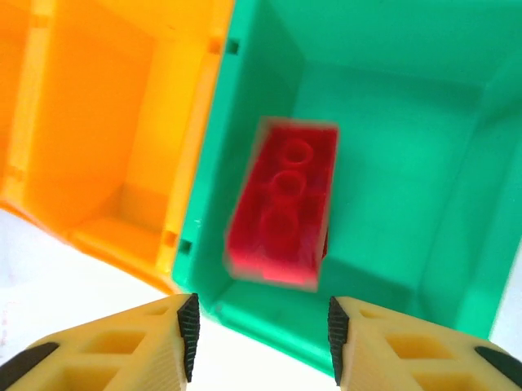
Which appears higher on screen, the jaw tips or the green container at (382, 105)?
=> The green container at (382, 105).
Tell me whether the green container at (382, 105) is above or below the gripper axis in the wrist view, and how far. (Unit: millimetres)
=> 37 mm up.
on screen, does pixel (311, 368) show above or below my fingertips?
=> Below.
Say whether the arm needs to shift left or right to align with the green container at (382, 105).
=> Right.
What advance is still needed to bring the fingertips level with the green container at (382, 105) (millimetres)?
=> Around 115 mm.
